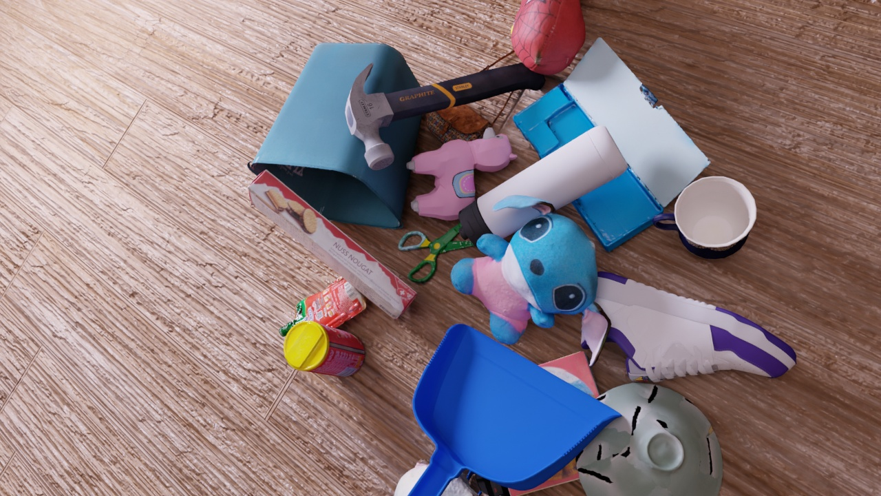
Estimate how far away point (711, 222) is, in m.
0.726
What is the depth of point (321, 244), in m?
0.872
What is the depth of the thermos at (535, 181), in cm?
83.7
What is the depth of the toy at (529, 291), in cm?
78.6
